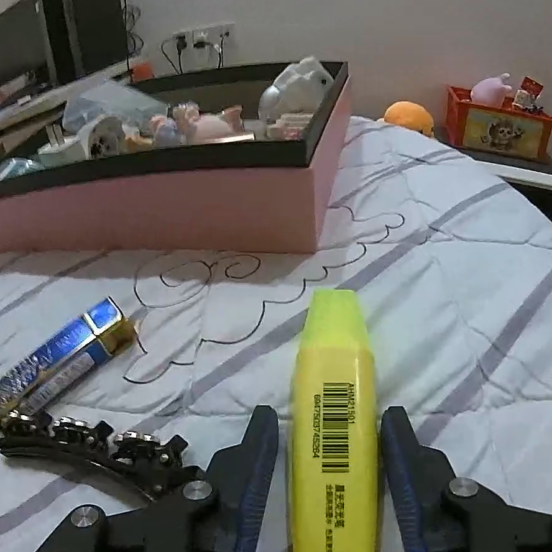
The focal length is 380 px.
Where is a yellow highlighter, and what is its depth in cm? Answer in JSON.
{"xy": [332, 444], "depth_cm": 10.2}
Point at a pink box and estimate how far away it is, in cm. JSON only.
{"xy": [191, 206], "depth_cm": 17.2}
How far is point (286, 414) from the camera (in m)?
0.12
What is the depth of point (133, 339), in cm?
14.9
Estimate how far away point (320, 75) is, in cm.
25.4
